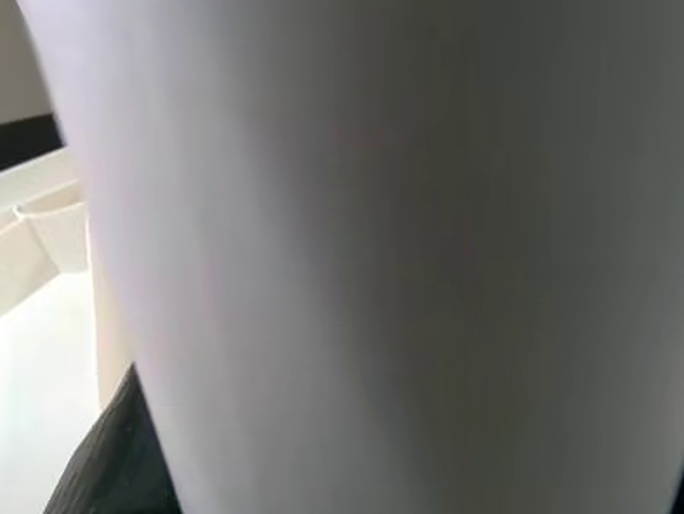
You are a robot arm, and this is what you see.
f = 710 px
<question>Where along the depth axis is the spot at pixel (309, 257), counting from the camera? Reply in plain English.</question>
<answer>It's roughly 5.0 cm from the lens.</answer>
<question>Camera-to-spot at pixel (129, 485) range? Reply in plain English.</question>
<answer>Its depth is about 6.5 cm.</answer>
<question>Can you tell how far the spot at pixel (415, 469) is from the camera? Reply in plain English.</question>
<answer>The spot at pixel (415, 469) sits about 5.7 cm away.</answer>
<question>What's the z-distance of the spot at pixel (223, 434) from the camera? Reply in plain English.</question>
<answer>Approximately 6.0 cm.</answer>
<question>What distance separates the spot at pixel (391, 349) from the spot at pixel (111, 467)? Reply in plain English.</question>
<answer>Around 3.1 cm.</answer>
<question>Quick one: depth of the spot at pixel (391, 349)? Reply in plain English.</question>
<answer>About 5.2 cm.</answer>
